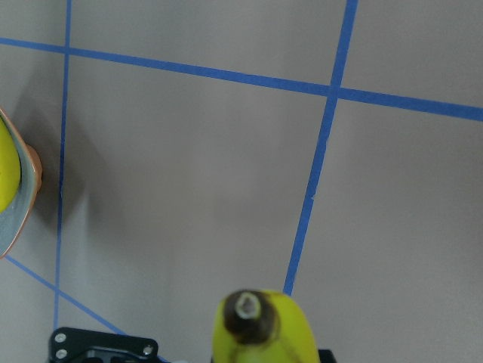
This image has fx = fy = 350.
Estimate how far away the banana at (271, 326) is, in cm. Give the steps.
Actual span ≈ 3.8 cm
Opposite edges: (213, 326), (309, 326)
Apparent span = 309 − 213 = 96 px
Depth = focal length × actual span ÷ apparent span = 350 × 3.8 ÷ 96 = 13.9 cm
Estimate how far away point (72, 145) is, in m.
0.531
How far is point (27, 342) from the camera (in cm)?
69.3
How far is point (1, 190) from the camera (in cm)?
52.2
